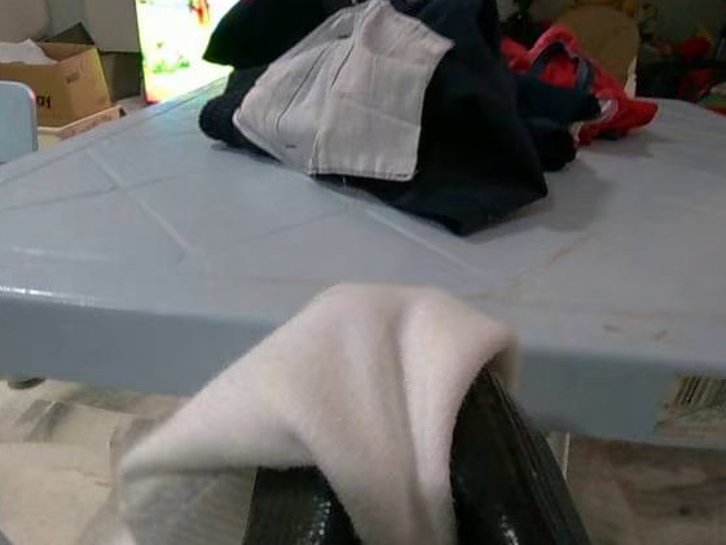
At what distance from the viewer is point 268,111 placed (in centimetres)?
36.9

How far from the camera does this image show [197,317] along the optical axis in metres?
0.20

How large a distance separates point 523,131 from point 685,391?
180 millimetres

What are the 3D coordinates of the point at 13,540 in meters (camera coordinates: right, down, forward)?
(-0.611, 0.469, 0.877)

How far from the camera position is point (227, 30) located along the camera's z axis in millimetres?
477

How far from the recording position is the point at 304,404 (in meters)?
0.06

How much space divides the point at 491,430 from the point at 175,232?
0.786 ft

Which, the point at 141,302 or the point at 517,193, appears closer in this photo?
the point at 141,302

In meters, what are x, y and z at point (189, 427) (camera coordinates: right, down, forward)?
(-0.024, 0.022, 0.071)

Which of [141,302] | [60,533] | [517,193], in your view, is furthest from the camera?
[60,533]

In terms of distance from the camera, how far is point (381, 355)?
0.07 meters

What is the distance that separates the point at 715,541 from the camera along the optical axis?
3.212ft

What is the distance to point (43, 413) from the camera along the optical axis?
1.13 m

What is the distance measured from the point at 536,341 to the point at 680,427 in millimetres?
75

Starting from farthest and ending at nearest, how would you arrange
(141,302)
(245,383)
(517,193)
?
(517,193)
(141,302)
(245,383)

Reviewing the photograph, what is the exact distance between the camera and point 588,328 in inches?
8.83

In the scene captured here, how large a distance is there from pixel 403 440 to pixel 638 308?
0.22 m

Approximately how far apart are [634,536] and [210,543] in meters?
1.13

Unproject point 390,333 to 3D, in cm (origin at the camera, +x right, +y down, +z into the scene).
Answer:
(0.4, 0.8, 7.2)

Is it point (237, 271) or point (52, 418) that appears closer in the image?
point (237, 271)

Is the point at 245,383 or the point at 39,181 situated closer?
the point at 245,383

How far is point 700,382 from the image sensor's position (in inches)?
8.39
